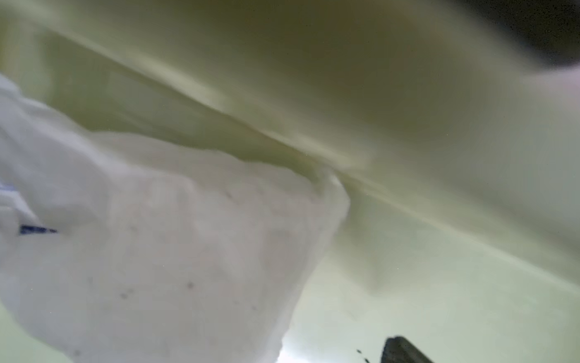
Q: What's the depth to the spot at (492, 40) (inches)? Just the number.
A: 4.0
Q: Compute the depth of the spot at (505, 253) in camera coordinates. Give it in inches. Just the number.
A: 4.9
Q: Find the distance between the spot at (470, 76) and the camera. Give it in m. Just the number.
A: 0.102
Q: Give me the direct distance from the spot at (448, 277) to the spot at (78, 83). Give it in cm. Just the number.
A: 14.9
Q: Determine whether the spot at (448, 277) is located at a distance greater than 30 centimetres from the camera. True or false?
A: False.
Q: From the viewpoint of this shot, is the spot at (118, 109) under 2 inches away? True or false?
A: False.
